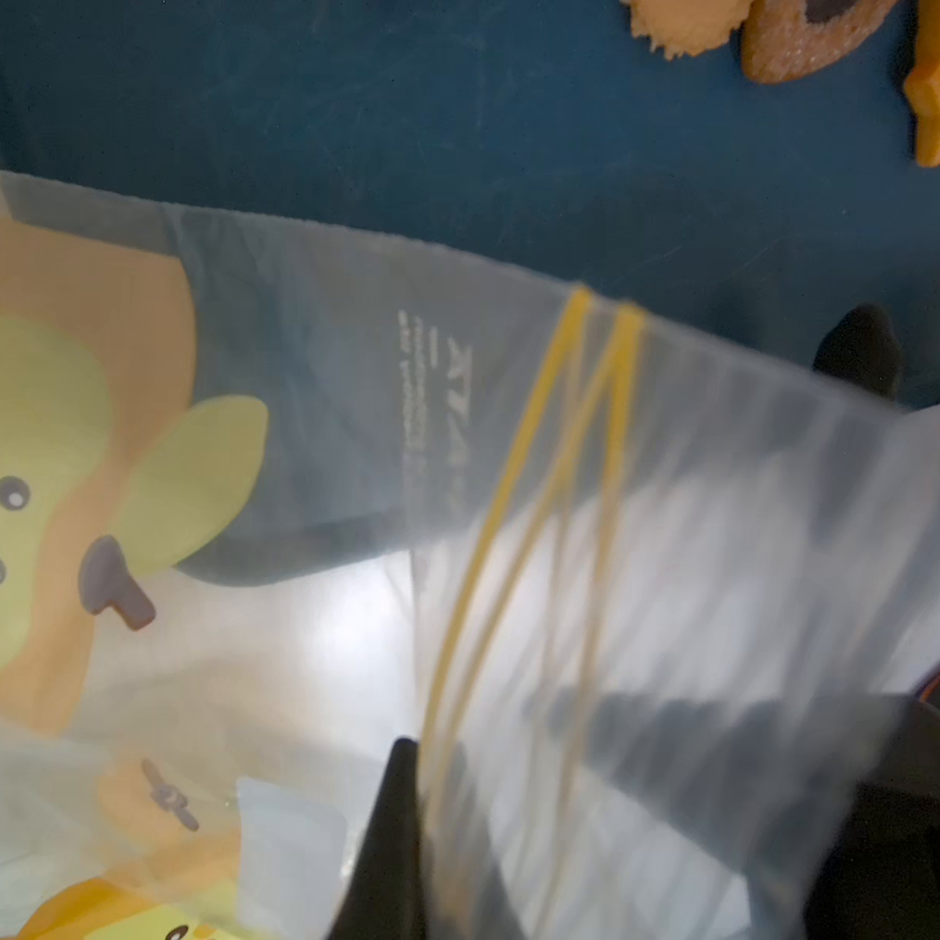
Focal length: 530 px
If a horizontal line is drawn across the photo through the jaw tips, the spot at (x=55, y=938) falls below it.
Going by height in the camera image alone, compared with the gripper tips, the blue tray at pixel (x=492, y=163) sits higher.
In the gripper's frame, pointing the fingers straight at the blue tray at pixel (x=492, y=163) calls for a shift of 1.9cm right and 9.3cm up.
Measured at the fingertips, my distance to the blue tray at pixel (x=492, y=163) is 15.0cm.
